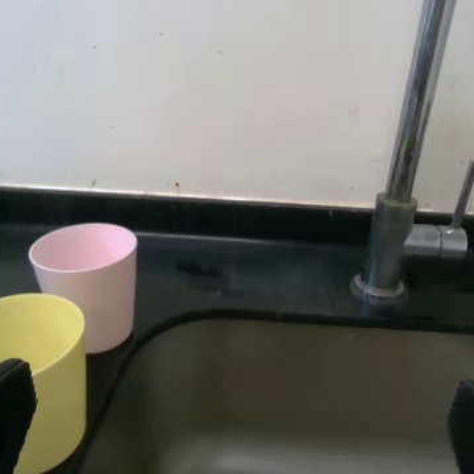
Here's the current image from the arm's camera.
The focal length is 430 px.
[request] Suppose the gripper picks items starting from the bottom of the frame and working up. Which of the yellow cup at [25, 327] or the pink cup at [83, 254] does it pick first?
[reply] The yellow cup
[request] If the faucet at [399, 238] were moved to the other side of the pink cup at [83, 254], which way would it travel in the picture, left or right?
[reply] Left
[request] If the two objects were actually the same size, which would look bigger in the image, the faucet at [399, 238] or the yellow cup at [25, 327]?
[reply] The yellow cup
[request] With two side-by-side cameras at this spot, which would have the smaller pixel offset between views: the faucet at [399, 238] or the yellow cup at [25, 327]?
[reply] The faucet
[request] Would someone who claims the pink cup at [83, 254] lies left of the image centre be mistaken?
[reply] No
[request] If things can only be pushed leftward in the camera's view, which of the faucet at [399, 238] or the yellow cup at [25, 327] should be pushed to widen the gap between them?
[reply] The yellow cup
